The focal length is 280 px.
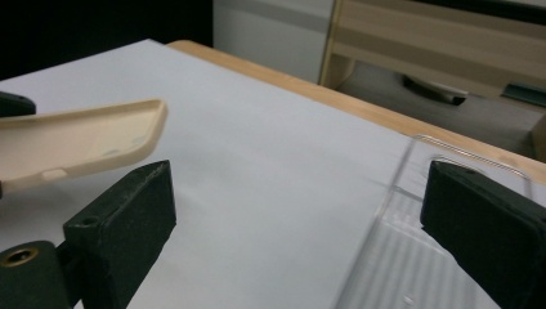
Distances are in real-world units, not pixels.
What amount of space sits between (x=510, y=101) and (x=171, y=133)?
1405 millimetres

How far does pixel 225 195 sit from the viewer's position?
0.292 metres

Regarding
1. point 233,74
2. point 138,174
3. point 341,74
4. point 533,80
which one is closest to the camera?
point 138,174

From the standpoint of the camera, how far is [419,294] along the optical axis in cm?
22.5

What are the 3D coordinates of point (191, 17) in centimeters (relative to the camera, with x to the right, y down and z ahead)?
(-43.5, -73.4, 149.2)

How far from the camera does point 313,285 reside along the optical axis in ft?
0.742

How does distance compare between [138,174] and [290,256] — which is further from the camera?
[290,256]

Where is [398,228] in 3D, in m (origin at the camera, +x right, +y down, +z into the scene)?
(0.124, 0.073, 0.274)

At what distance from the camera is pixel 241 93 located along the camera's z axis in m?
0.461

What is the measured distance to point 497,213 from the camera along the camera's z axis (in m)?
0.070

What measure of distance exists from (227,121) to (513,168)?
40.9 centimetres

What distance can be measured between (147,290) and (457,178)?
221 millimetres

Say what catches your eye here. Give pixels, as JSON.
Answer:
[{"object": "clear plastic tray", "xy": [398, 256]}]

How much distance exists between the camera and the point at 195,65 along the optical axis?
1.736ft

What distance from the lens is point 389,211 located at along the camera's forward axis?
290 millimetres

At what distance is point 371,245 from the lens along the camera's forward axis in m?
0.258

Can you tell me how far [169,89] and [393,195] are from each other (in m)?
0.365

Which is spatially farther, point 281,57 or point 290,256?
point 281,57
